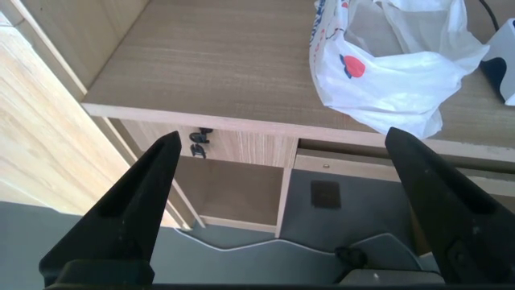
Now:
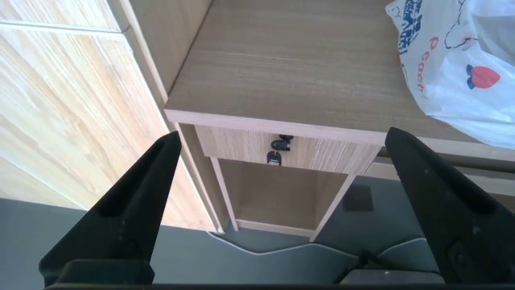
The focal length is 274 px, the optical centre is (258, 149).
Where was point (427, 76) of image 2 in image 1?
[317, 66]
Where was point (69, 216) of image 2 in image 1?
[38, 214]
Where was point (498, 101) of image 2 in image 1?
[373, 90]
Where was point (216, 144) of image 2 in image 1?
[146, 138]
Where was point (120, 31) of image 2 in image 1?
[11, 25]
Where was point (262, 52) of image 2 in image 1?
[188, 48]
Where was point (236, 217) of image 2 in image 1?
[199, 213]
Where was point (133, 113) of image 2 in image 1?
[56, 107]
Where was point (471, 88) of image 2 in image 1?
[349, 77]
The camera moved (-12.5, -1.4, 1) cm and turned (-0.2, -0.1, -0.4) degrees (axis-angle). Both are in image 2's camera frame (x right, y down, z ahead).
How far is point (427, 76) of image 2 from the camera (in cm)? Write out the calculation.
Same point in image 1: (317, 66)
Lens distortion: small
With the camera's turn undone = (317, 66) rotated by (0.2, 0.1, 0.4) degrees = (318, 65)
Disparity in x = 318 − 427 = -109 px
Pixels from centre = 318 − 258 = 60 px
Depth = (focal length × move right − pixels from centre × move ahead) ÷ disparity = (274 × (-12.5) − 60 × 1) ÷ (-109) = (-3425 − 60) ÷ (-109) = -3485 ÷ (-109) = 32.0 cm
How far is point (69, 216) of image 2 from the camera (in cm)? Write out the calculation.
Same point in image 1: (38, 214)
Lens distortion: small
With the camera's turn undone = (38, 214) rotated by (0.2, 0.1, 0.4) degrees = (39, 211)
Disparity in x = 39 − 69 = -30 px
Pixels from centre = 39 − 258 = -219 px
Depth = (focal length × move right − pixels from centre × move ahead) ÷ disparity = (274 × (-12.5) − (-219) × 1) ÷ (-30) = (-3425 − (-219)) ÷ (-30) = -3206 ÷ (-30) = 106.9 cm
